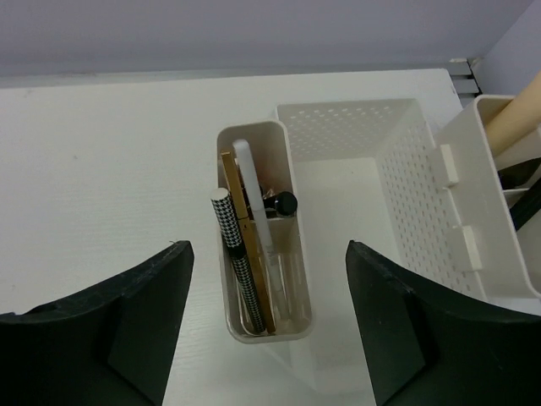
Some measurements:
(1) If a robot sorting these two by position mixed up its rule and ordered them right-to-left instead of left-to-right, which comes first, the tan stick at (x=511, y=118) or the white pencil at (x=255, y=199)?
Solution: the tan stick
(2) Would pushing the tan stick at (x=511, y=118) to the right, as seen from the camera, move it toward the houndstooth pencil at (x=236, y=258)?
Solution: no
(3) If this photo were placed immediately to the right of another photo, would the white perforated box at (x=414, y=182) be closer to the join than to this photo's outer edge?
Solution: no
